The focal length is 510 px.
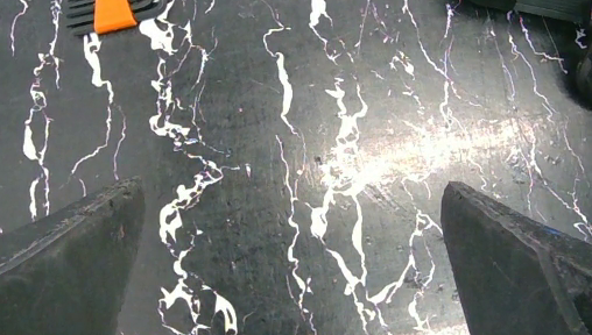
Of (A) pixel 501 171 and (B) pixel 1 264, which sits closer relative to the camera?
(B) pixel 1 264

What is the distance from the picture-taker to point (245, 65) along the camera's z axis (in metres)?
0.380

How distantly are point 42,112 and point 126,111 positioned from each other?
2.62 inches

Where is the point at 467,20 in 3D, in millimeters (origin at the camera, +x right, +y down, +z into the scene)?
(130, -112, 373)

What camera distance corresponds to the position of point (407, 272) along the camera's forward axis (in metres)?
0.350

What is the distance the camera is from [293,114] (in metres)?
0.372

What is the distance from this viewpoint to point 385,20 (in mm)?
378

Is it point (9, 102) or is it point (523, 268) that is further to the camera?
point (9, 102)

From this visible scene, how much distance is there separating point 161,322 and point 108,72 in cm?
19.0

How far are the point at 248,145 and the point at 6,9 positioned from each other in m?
0.232

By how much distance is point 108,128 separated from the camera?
379 mm

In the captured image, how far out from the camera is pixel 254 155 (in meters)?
0.369

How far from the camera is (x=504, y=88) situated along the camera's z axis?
1.194 ft

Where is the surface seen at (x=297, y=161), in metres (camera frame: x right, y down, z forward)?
(0.002, -0.005, 0.366)

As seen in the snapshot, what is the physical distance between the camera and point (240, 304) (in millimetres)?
354

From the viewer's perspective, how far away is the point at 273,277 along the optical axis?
35.5 centimetres

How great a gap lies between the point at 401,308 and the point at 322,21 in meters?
0.216

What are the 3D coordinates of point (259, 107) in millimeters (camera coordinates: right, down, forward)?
(-27, -45, 374)

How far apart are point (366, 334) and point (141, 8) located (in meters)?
0.293

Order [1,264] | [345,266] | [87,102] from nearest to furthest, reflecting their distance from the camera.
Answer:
[1,264] → [345,266] → [87,102]

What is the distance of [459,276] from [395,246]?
21.8 cm

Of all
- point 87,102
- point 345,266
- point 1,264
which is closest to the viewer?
point 1,264

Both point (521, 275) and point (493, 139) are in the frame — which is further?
point (493, 139)
